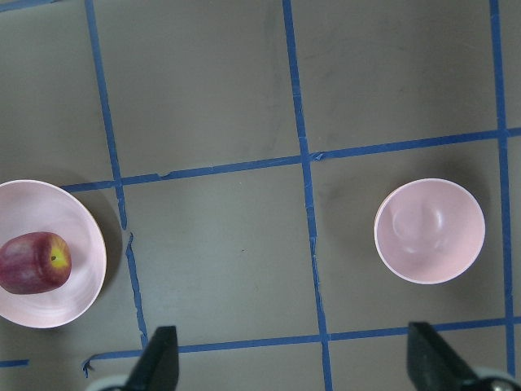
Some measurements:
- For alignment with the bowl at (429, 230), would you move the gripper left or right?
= right
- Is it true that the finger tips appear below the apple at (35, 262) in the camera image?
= yes
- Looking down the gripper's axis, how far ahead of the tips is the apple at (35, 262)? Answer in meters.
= 0.263
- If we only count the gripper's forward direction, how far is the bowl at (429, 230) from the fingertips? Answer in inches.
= 12.1
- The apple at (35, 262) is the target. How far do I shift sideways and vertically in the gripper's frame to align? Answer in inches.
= 10.7 left / 1.8 down
